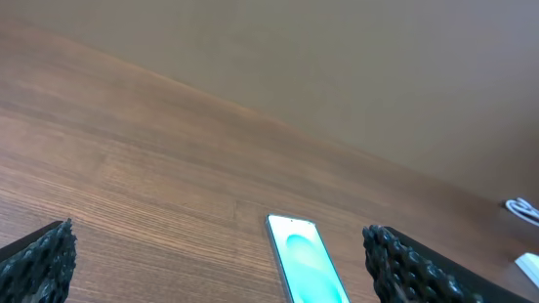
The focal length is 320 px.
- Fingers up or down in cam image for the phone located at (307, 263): Down
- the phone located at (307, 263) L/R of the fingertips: Right
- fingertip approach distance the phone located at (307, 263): 17 cm
